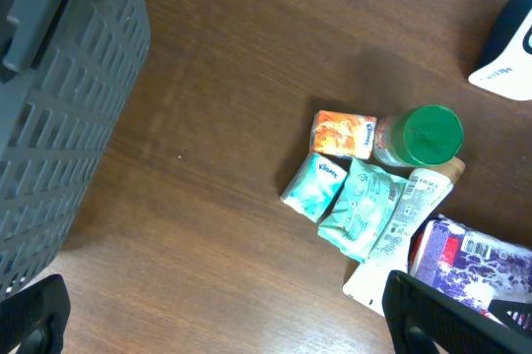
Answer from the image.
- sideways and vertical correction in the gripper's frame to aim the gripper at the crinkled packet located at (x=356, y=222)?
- Right by 6.0 inches; down by 5.7 inches.
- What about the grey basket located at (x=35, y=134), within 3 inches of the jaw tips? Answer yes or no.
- No.
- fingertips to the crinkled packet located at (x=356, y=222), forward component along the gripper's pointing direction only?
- Around 9.8 inches.
